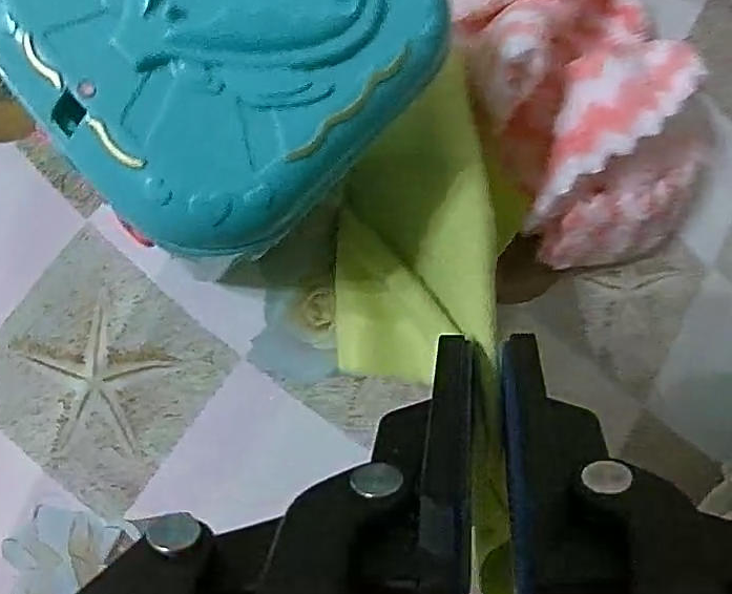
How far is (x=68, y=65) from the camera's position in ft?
0.329

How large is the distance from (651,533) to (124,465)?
0.500 ft

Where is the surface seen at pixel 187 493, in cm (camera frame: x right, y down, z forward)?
(-5.4, 5.9, 18.1)

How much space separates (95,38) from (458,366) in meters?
0.086

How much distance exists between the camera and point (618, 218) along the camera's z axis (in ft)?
0.625

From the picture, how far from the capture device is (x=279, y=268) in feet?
0.639

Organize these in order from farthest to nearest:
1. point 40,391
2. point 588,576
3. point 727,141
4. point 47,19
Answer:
1. point 727,141
2. point 40,391
3. point 47,19
4. point 588,576

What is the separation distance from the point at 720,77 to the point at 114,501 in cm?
29.4

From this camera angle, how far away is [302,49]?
0.109 m

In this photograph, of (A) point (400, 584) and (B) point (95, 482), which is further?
(B) point (95, 482)

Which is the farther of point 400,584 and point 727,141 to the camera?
point 727,141

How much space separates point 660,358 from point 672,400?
0.058ft

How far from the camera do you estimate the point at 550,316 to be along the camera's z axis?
0.215 meters

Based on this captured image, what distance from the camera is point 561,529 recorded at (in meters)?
0.077

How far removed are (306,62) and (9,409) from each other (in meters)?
0.137

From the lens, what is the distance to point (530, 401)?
0.099 m

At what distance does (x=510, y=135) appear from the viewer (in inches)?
7.03

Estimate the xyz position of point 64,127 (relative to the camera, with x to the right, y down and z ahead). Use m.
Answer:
(-0.055, -0.028, 0.104)

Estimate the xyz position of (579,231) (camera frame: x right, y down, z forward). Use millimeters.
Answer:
(65, -19, 189)

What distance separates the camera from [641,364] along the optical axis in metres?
0.221

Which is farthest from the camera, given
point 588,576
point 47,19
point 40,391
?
point 40,391

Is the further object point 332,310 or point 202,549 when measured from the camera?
point 332,310

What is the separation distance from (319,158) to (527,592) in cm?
7.8
